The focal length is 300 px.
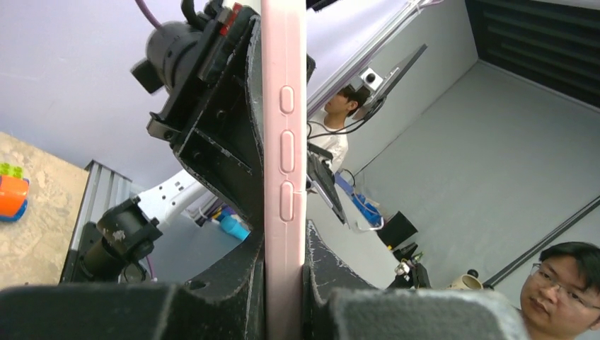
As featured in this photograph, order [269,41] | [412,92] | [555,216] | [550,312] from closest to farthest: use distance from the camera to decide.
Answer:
[269,41] → [550,312] → [555,216] → [412,92]

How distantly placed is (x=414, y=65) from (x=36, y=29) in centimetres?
291.7

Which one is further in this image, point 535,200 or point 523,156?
point 523,156

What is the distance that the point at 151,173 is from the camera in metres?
0.78

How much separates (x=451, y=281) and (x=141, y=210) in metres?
2.59

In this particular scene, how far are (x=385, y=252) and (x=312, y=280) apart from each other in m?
2.66

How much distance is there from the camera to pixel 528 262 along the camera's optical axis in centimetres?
223.2

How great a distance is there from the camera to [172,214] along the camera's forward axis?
19.57 inches

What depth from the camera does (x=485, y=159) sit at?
274.1 centimetres

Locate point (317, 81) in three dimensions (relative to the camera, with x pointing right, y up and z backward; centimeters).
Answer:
(3.3, 23.9, -79.5)

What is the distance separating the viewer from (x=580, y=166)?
7.626 feet

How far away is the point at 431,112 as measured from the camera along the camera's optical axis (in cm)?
327.5

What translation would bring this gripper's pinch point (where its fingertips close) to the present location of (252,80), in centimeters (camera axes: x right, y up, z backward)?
(-2.0, 7.4, -1.5)

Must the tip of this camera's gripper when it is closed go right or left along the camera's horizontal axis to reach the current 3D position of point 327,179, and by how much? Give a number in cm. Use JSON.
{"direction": "right", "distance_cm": 7.4}

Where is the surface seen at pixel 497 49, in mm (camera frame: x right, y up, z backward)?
(1877, 1198, -2923)

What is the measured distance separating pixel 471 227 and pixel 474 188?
364 millimetres

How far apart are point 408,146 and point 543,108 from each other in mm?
1195

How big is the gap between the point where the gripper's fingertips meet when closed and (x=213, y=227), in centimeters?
82.9

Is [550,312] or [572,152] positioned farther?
[572,152]

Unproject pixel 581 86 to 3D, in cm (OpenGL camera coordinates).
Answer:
(226.9, 70.2, -246.2)

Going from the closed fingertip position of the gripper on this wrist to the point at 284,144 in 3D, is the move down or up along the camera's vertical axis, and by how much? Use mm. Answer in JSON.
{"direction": "up", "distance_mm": 32}

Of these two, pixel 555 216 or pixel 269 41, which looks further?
pixel 555 216

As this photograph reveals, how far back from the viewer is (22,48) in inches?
21.45

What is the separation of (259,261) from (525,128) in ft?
10.75

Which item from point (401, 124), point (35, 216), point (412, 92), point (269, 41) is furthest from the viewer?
point (401, 124)

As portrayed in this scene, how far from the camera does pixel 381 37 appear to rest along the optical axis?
0.76 metres

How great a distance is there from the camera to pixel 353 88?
0.82m
